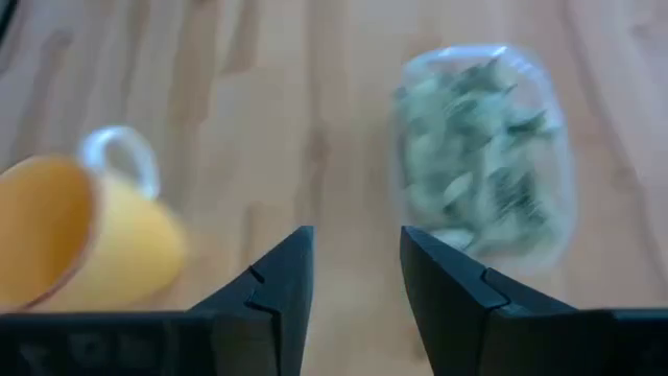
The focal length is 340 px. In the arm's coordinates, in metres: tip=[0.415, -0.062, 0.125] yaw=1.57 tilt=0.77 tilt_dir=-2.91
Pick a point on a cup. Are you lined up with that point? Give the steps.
Cup: at (94, 238)
Spot straight below the gripper: (389, 285)
Offset right in the image ≈ -0.139 m
Offset up in the image ≈ 0.015 m
Image right, in the arm's axes = (cos(yaw), sin(yaw)) = (cos(1.57), sin(1.57)) = (0.001, 1.000)
Image up, in the arm's axes = (-sin(yaw), cos(yaw)) = (-1.000, 0.001)
Move = offset right * image right + offset up * image up = -0.139 * (0.001, 1.000) + 0.015 * (-1.000, 0.001) = (-0.015, -0.139) m
Target = tip + move = (0.415, -0.062) + (-0.015, -0.139) = (0.400, -0.201) m
Distance to move = sqrt((-0.015)^2 + (-0.139)^2) = 0.140 m
Lined up (within 0.02 m)? 0.140 >= 0.02, so no
